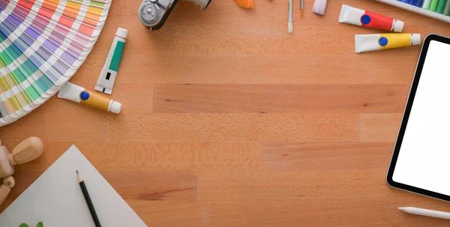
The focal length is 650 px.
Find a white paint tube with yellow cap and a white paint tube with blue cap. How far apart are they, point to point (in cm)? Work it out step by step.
White paint tube with yellow cap: at (88, 98), depth ~ 104.5 cm
White paint tube with blue cap: at (112, 63), depth ~ 105.0 cm
Gap across the image ~ 6.7 cm
Depth gap = 105.0 - 104.5 = 0.5 cm
Total distance = sqrt(gap across the image**2 + depth gap**2) = sqrt(6.7**2 + 0.5**2) = 6.7 cm
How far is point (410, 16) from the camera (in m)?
1.061
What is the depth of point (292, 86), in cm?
106.2
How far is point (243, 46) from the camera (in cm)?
106.0
